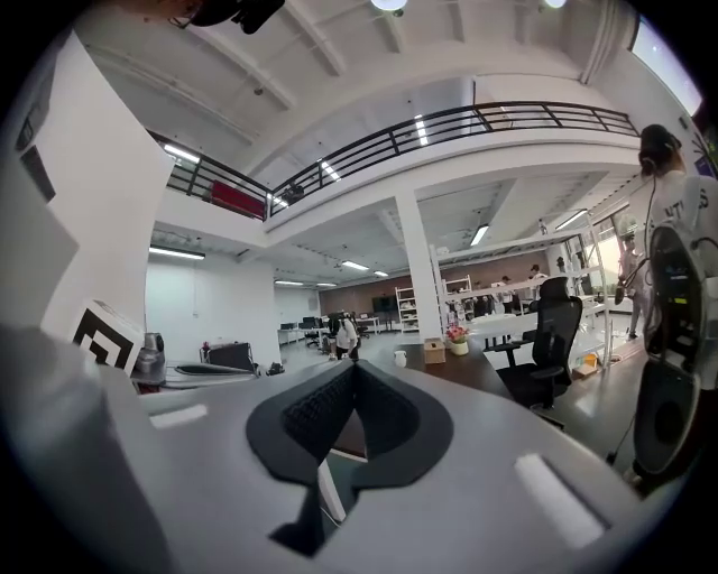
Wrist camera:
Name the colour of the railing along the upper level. Black
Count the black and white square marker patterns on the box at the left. One
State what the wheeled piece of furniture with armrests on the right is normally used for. It is normally used for sitting on while working at a desk.
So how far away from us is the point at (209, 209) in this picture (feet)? 6.1ft
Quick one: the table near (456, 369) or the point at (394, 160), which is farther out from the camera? the point at (394, 160)
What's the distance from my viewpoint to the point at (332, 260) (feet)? 14.0ft
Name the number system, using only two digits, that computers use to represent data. Binary
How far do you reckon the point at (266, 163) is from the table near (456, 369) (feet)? 16.2ft
